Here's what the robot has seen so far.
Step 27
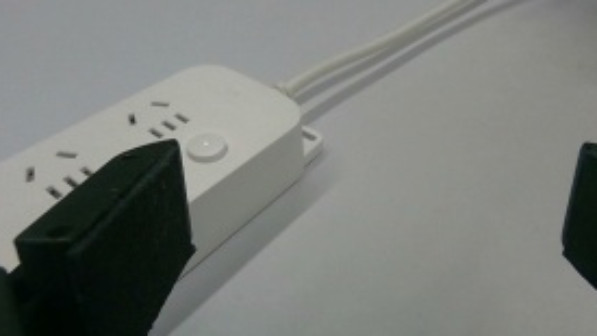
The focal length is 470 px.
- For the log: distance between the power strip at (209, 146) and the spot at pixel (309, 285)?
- 0.065 m
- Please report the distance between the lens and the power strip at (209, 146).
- Around 0.184 m.
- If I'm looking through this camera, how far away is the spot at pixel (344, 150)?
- About 0.231 m from the camera.
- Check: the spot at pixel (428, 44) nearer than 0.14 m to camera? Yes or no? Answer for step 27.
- no
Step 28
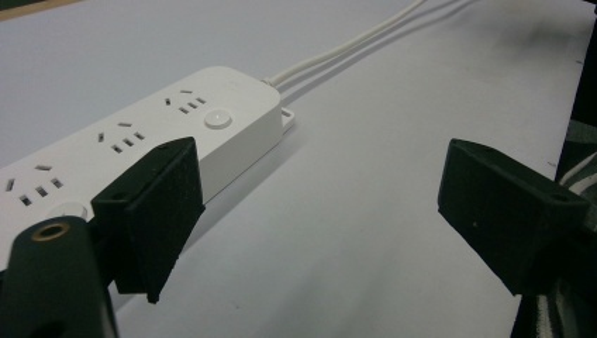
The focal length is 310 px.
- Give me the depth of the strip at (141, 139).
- The camera is 0.164 m from the strip at (141, 139).
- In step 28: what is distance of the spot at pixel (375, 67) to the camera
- Close to 0.286 m.
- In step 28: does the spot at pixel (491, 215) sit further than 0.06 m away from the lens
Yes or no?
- yes
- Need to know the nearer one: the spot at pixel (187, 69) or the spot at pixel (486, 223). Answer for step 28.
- It looks like the spot at pixel (486, 223) is nearer.
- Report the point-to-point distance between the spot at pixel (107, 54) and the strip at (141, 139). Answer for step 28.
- Looks like 0.191 m.
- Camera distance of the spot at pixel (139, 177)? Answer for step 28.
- 0.077 m or so.
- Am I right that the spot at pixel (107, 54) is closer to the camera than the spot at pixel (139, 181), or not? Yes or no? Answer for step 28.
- no
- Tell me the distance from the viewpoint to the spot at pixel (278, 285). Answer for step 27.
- I'd estimate 0.174 m.
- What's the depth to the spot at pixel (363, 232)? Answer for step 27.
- It's roughly 0.191 m from the lens.
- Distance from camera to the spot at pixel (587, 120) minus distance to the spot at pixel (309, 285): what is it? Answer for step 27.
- The spot at pixel (587, 120) is farther by 0.072 m.
